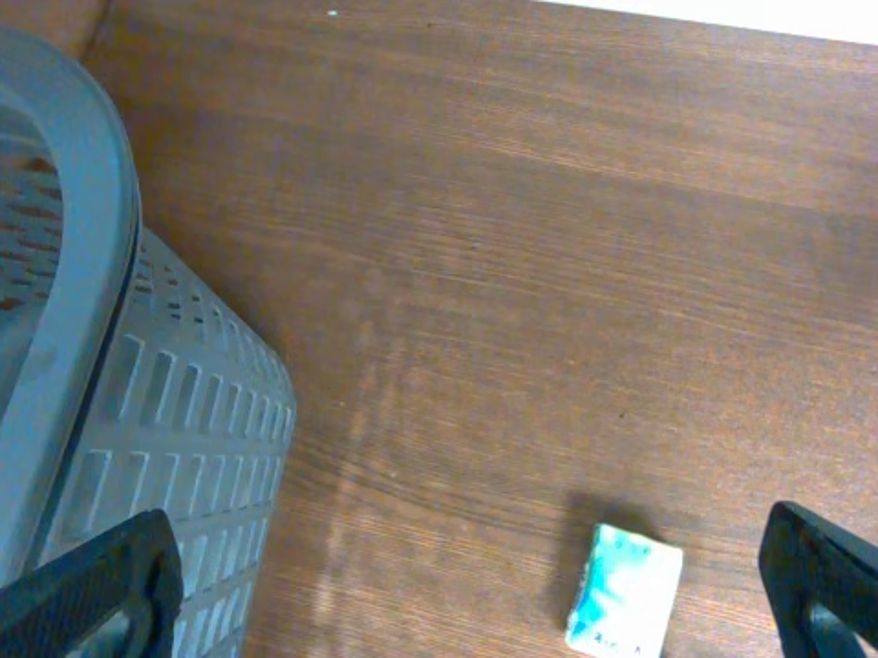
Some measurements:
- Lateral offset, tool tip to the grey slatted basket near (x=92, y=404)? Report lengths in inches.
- Left by 3.9 inches.
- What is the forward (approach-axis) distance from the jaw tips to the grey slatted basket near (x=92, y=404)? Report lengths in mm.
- 58 millimetres.
